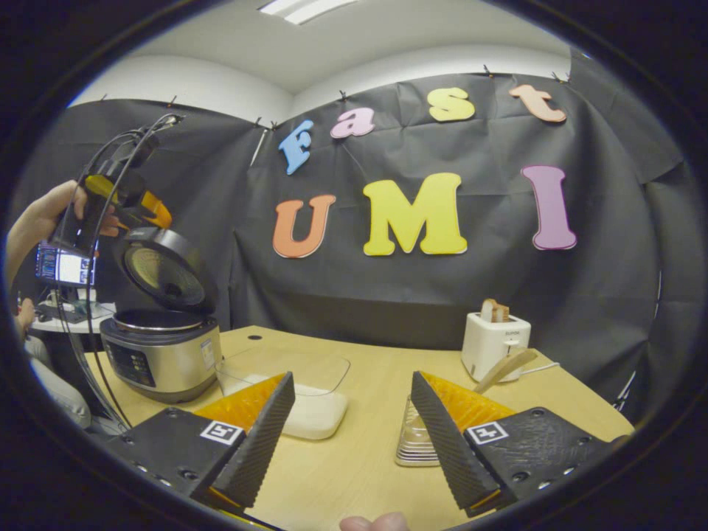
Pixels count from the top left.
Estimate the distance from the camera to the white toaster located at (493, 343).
About 0.446 meters
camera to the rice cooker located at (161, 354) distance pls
About 0.259 meters
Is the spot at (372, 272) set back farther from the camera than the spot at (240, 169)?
No
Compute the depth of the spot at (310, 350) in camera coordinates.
About 0.727 meters
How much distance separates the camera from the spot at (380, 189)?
About 0.869 meters
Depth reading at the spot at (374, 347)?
About 0.783 meters
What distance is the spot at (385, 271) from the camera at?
About 0.821 meters
